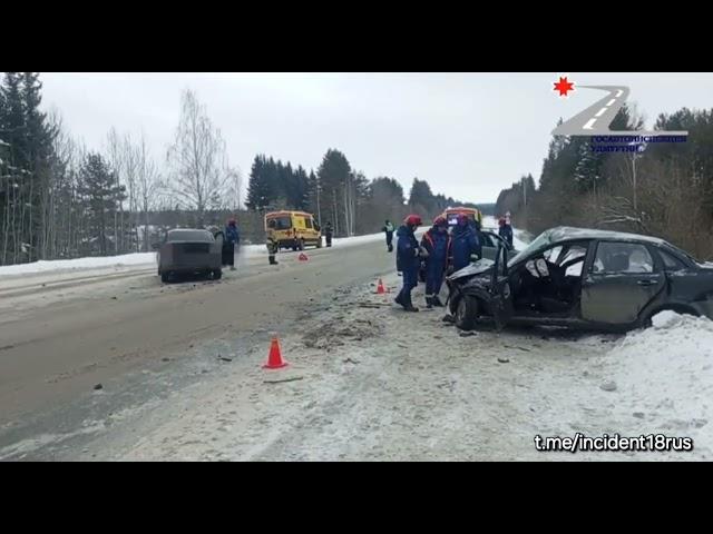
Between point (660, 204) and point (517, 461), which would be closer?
point (517, 461)

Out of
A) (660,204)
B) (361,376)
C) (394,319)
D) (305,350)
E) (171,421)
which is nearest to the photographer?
(171,421)

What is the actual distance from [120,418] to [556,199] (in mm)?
33495

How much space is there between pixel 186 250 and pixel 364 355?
10.0 metres

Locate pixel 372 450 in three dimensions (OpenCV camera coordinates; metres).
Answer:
(0.12, 1.39, 3.57)

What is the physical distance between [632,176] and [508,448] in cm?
1785

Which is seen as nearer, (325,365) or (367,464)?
(367,464)

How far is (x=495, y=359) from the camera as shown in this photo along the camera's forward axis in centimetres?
606

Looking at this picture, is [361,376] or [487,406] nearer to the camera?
[487,406]

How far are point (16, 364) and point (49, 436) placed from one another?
297cm

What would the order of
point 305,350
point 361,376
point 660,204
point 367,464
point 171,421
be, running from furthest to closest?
point 660,204 > point 305,350 > point 361,376 > point 171,421 > point 367,464

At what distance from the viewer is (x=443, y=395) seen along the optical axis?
478 centimetres

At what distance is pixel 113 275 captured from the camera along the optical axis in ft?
58.4

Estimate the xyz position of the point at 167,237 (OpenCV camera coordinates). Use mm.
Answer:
(-5954, -931, 14867)

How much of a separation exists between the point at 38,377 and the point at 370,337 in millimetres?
4375

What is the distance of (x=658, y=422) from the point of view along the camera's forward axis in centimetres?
400

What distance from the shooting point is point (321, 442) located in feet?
12.2

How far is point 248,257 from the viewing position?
1067 inches

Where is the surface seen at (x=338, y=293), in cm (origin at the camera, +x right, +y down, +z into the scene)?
(-48, 68, 1226)

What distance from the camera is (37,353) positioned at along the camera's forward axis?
6816 millimetres

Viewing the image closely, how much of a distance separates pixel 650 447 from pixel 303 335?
5.06 meters

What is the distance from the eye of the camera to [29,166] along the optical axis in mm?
38156

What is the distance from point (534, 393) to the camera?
4848mm
